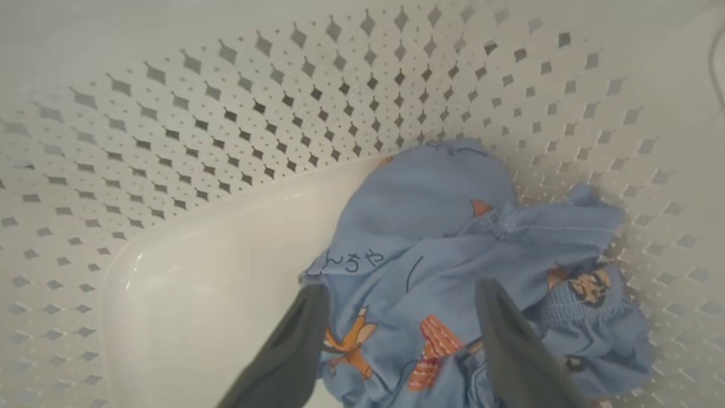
The single cream perforated plastic basket @ column 229, row 109 and point column 216, row 390: which is further from the camera?
(A) the single cream perforated plastic basket @ column 229, row 109
(B) point column 216, row 390
B
How far does point column 529, row 268 sit from the single cream perforated plastic basket @ column 229, row 109?
(A) 0.14 metres
(B) 0.08 metres
A
Give me the range from the camera to point column 593, row 200.
(A) 0.08 metres
(B) 0.30 metres
(C) 0.15 metres
(D) 0.59 metres
C
Measure the straight-line distance from point column 598, row 271 to point column 227, row 373.
(A) 0.20 metres
(B) 0.10 metres
A
